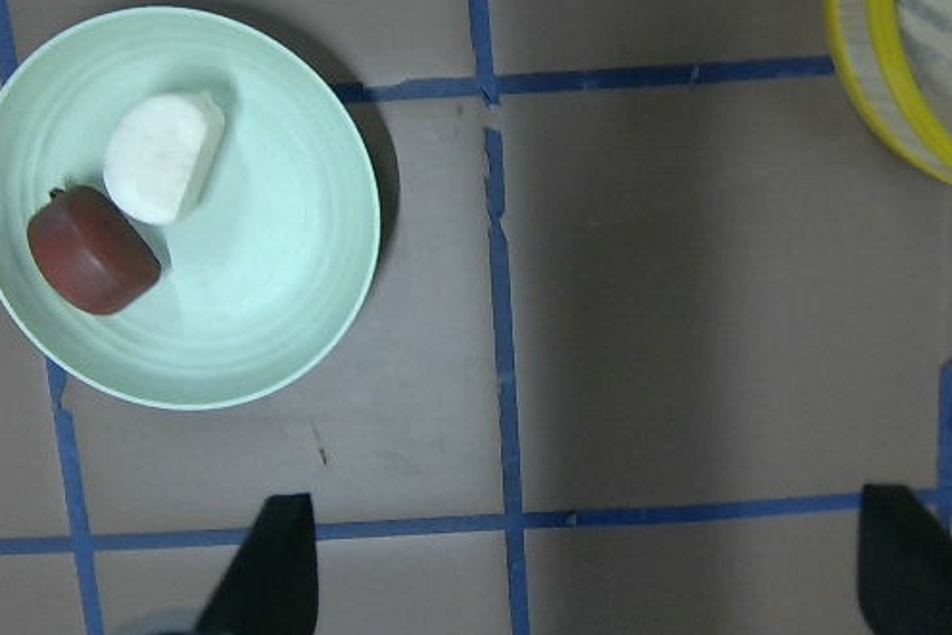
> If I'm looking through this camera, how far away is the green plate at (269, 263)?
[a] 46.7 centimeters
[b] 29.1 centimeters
[a]
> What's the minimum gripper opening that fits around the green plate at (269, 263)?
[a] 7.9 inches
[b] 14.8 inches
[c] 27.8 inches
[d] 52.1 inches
[a]
